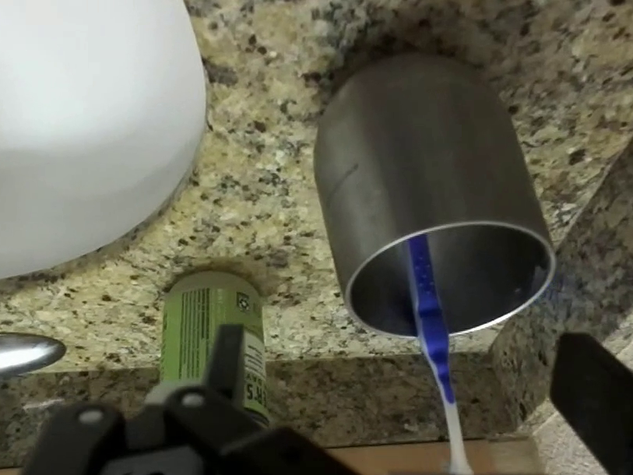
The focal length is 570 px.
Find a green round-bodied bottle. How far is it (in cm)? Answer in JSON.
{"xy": [191, 327], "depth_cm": 36.3}
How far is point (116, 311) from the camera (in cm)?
42.7
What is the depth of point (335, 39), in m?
0.260
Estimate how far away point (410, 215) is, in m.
0.212
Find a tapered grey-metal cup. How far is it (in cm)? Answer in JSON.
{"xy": [416, 148], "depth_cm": 22.7}
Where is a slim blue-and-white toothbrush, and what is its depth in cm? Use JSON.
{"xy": [431, 311], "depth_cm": 24.7}
